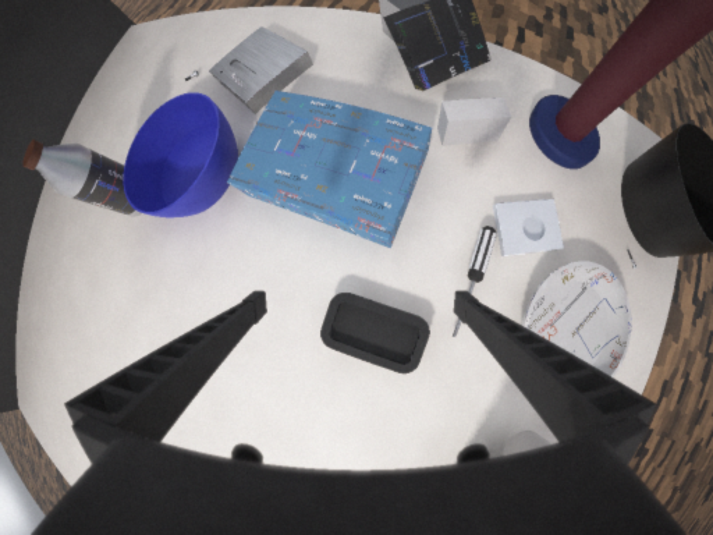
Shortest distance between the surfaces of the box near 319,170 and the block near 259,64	0.039 m
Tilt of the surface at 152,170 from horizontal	75°
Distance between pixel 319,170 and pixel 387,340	0.164 m
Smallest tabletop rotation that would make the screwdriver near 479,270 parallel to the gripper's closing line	70°
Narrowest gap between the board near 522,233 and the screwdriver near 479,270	0.004 m
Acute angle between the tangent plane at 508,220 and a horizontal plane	0°
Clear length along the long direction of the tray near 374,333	0.078 m
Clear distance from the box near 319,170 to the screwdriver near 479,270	0.074 m
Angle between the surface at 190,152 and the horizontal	0°
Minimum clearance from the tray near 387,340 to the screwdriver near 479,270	0.022 m
